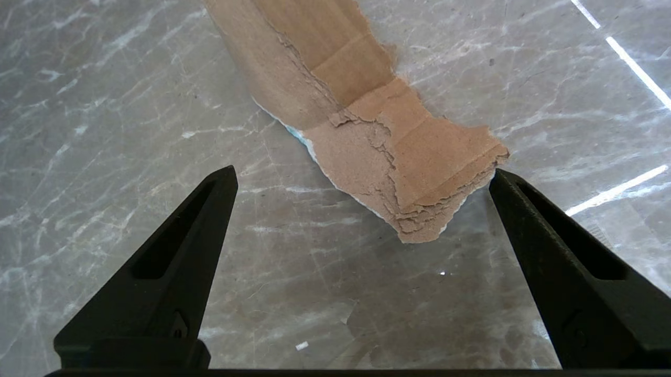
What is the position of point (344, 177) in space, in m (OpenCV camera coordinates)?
(0.004, -0.006, 0.134)

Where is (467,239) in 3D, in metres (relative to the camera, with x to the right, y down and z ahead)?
(0.056, 0.020, 0.146)

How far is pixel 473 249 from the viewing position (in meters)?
0.144

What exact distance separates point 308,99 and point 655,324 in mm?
124

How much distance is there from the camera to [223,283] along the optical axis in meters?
0.177

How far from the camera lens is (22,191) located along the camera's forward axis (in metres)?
0.241

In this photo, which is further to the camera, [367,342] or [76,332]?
[367,342]

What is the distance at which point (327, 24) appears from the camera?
0.445 ft

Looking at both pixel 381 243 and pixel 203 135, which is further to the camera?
pixel 203 135

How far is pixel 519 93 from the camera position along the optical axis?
0.151m

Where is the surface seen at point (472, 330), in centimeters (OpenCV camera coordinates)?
(5.6, 5.6, 13.8)

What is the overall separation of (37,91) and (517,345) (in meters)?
0.354

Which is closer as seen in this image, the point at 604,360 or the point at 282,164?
the point at 604,360

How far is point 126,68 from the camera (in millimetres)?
234

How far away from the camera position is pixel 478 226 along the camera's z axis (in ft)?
0.477

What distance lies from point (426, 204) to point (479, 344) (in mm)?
66

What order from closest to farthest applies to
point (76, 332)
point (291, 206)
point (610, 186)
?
point (76, 332) → point (610, 186) → point (291, 206)

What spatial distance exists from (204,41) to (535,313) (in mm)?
233

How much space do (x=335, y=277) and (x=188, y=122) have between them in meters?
0.130

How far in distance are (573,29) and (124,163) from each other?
0.835 feet

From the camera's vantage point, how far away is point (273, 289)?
16.8 cm

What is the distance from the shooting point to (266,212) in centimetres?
17.8

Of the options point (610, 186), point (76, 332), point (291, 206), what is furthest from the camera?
point (291, 206)
